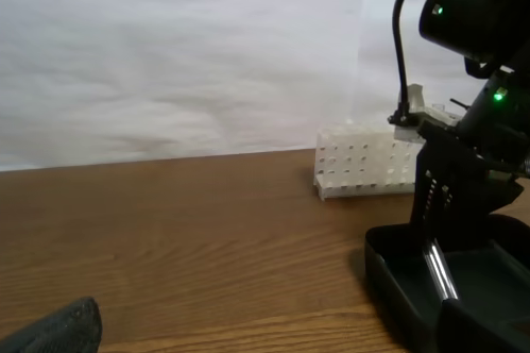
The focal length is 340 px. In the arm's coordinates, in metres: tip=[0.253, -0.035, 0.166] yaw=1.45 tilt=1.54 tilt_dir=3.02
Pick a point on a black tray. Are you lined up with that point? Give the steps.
Black tray: at (529, 287)
Spot straight below the gripper: below the picture
Offset right in the picture ≈ 0.258 m
Offset up in the picture ≈ 0.195 m
Picture right, in the arm's axes = (cos(yaw), sin(yaw)) = (cos(1.45), sin(1.45)) = (0.121, 0.993)
Picture up, in the arm's axes = (-sin(yaw), cos(yaw)) = (-0.993, 0.121)
Move = offset right × picture right + offset up × picture up = 0.258 × (0.121, 0.993) + 0.195 × (-0.993, 0.121) = (-0.162, 0.280) m
Target = tip + move = (0.253, -0.035) + (-0.162, 0.280) = (0.091, 0.245) m
Length of the move = √((-0.162)² + 0.280²) = 0.323 m
Lined up (within 0.02 m)? 0.323 ≥ 0.02, so no
